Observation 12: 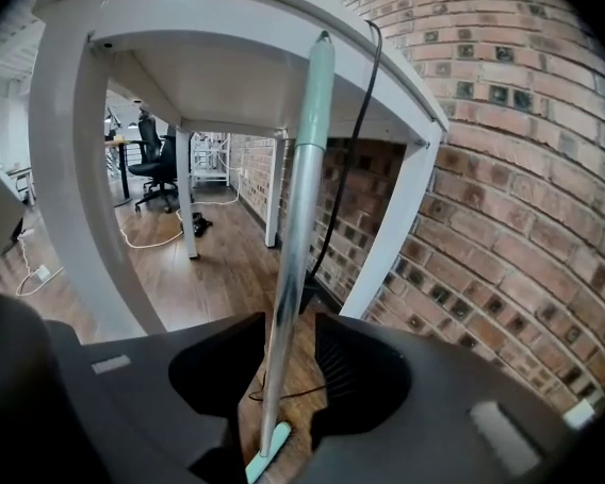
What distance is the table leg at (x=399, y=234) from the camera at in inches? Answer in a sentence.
The table leg at (x=399, y=234) is at a depth of 13.6 in.

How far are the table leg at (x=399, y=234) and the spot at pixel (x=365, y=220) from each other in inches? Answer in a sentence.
Going straight from the table leg at (x=399, y=234) to the spot at pixel (x=365, y=220) covers 6.6 in.

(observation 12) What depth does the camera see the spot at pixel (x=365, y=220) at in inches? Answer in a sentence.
The camera depth at the spot at pixel (x=365, y=220) is 19.8 in.

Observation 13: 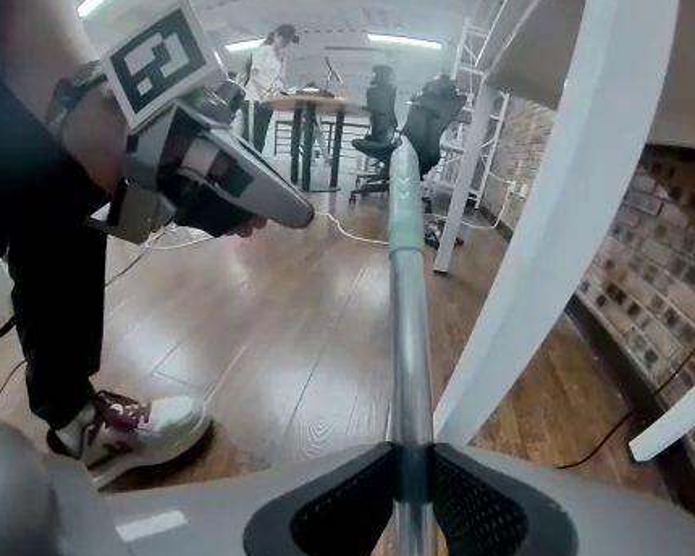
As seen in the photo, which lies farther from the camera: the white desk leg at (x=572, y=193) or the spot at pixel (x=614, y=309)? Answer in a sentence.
Of the pair the white desk leg at (x=572, y=193) and the spot at pixel (x=614, y=309), the one farther out is the spot at pixel (x=614, y=309).

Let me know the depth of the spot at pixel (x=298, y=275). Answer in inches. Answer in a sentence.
The distance between the lens and the spot at pixel (x=298, y=275) is 32.5 in.

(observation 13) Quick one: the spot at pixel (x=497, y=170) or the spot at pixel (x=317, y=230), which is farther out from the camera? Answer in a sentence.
Between the spot at pixel (x=317, y=230) and the spot at pixel (x=497, y=170), the one lying at greater depth is the spot at pixel (x=497, y=170).

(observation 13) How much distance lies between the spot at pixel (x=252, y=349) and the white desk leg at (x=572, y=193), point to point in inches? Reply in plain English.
Straight-line distance, the spot at pixel (x=252, y=349) to the white desk leg at (x=572, y=193): 22.9 in.

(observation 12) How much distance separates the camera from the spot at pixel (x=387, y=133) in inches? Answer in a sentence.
Measured from the camera, the spot at pixel (x=387, y=133) is 12.3 in away.

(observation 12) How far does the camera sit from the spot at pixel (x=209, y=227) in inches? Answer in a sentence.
Relative to the camera, the spot at pixel (x=209, y=227) sits at a depth of 46.4 in.

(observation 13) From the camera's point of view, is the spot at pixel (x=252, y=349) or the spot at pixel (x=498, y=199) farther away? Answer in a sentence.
Of the spot at pixel (x=498, y=199) and the spot at pixel (x=252, y=349), the camera is farther from the spot at pixel (x=498, y=199).

